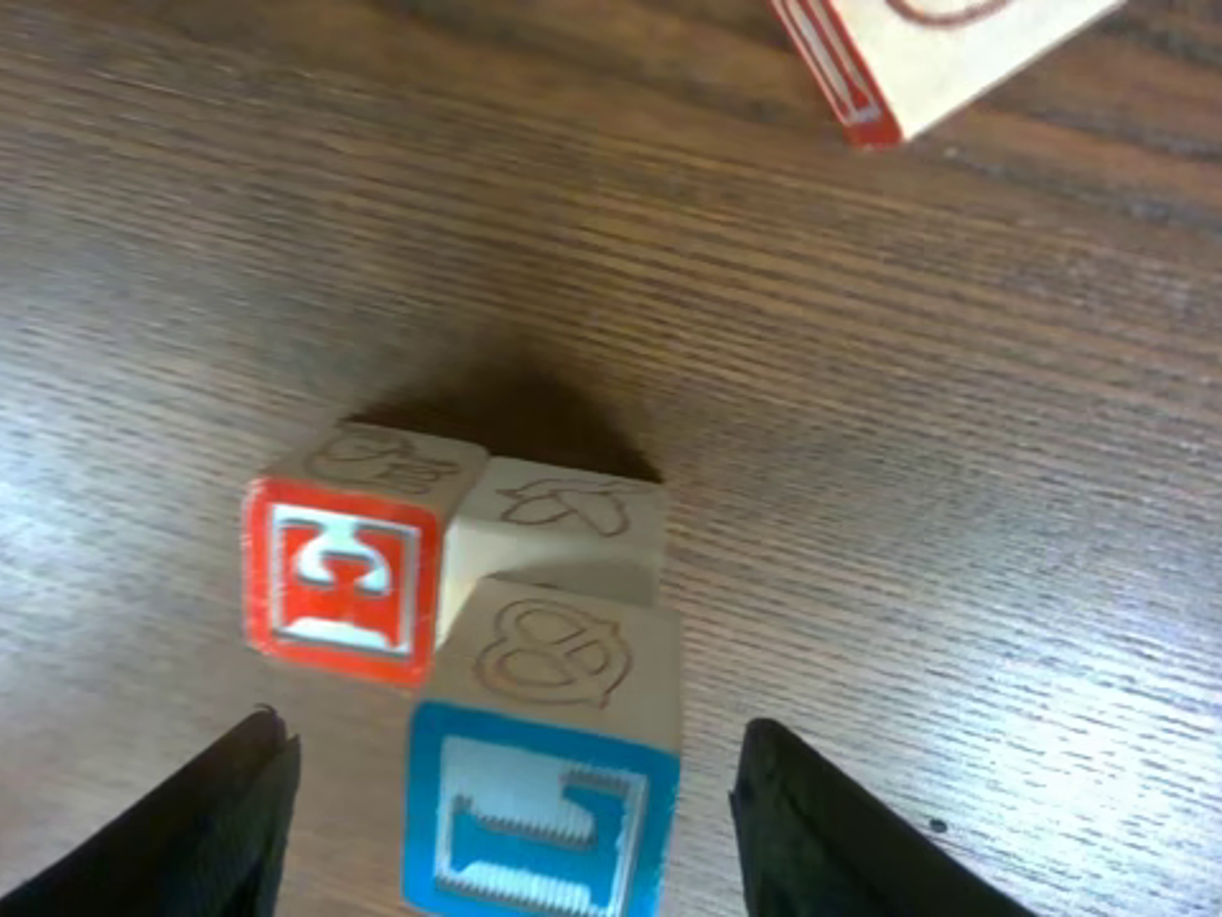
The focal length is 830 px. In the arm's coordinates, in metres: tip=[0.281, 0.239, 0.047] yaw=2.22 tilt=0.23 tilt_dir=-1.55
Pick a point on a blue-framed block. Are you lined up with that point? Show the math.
Blue-framed block: at (535, 801)
Going straight down, the gripper lands at: (508, 759)
Gap right in the image ≈ 0.004 m
Gap up in the image ≈ -0.002 m
Image right, in the arm's axes = (cos(yaw), sin(yaw)) = (cos(2.22), sin(2.22)) = (-0.605, 0.797)
Image up, in the arm's axes = (-sin(yaw), cos(yaw)) = (-0.797, -0.605)
Move = gap right × image right + gap up × image up = 0.004 × (-0.605, 0.797) + (-0.002) × (-0.797, -0.605) = (-0.001, 0.004) m
New position = tip + move = (0.281, 0.239) + (-0.001, 0.004) = (0.280, 0.243) m
Distance to move = √((-0.001)² + 0.004²) = 0.004 m
Lined up (within 0.02 m)? 0.004 < 0.02, so yes
